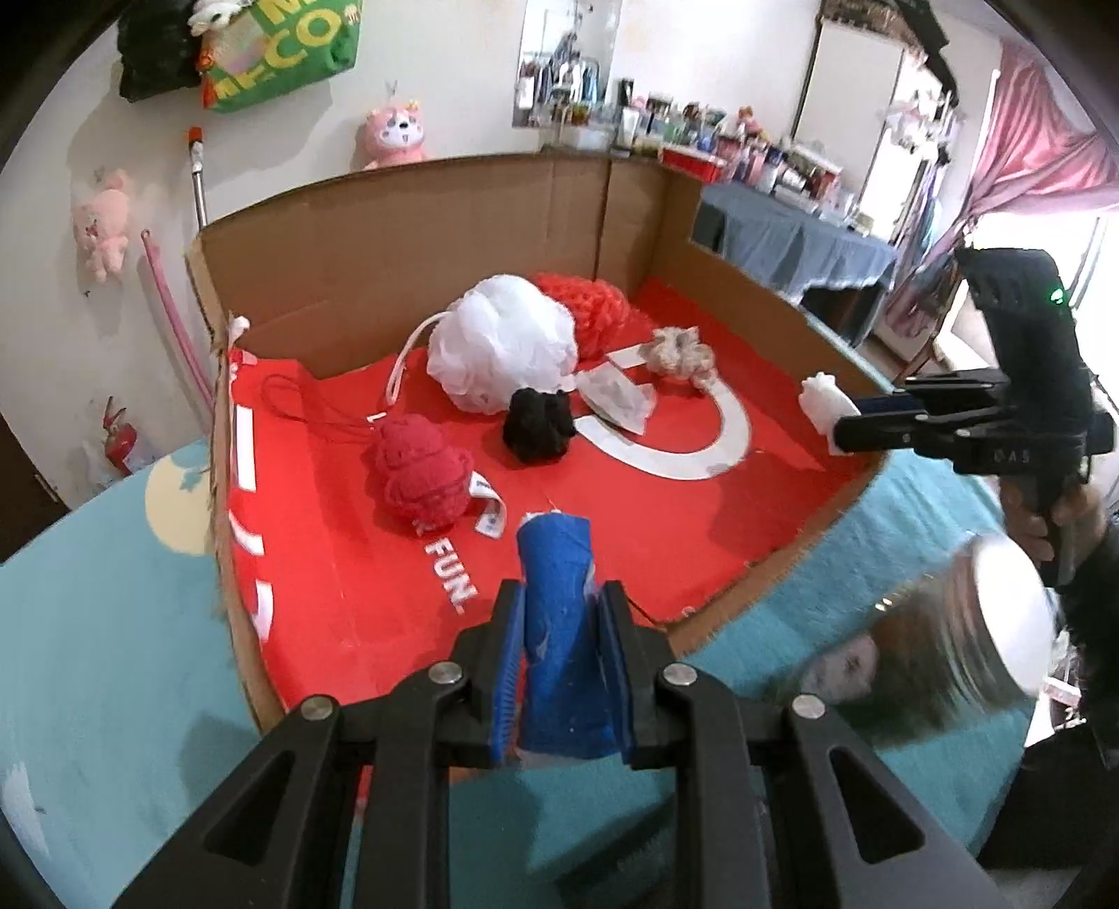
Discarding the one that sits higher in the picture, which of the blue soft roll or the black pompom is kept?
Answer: the blue soft roll
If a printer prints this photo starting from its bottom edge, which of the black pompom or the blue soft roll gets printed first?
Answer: the blue soft roll
